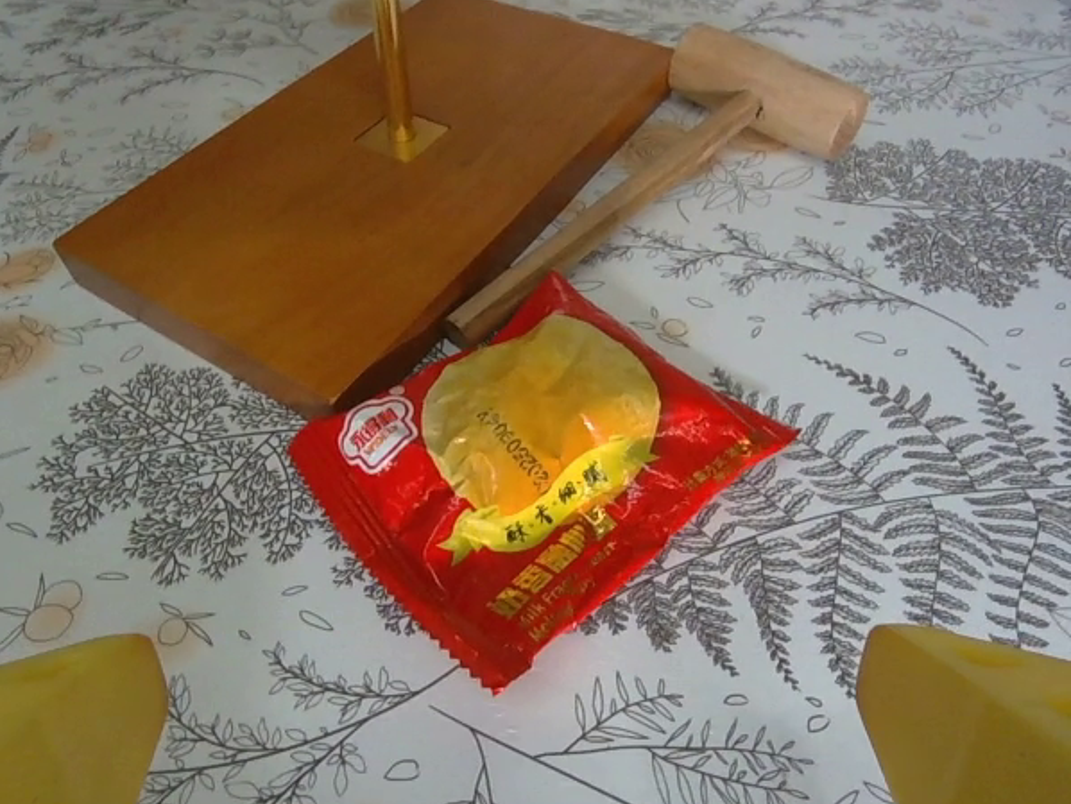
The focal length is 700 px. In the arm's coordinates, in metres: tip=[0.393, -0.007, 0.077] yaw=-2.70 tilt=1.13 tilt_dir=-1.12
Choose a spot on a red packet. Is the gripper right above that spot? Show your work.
Red packet: pixel (504, 489)
Where the gripper would land: (518, 771)
Offset right in the image: about -0.002 m
Offset up in the image: about 0.056 m
Image right, in the arm's axes = (cos(yaw), sin(yaw)) = (cos(-2.70), sin(-2.70)) = (-0.904, -0.427)
Image up, in the arm's axes = (-sin(yaw), cos(yaw)) = (0.427, -0.904)
Move = offset right * image right + offset up * image up = -0.002 * (-0.904, -0.427) + 0.056 * (0.427, -0.904) = (0.026, -0.050) m
Goal = tip + move = (0.393, -0.007) + (0.026, -0.050) = (0.419, -0.057) m
Length of the move = sqrt(0.026^2 + (-0.050)^2) = 0.056 m
Lined up (within 0.02 m)? 0.056 >= 0.02, so no
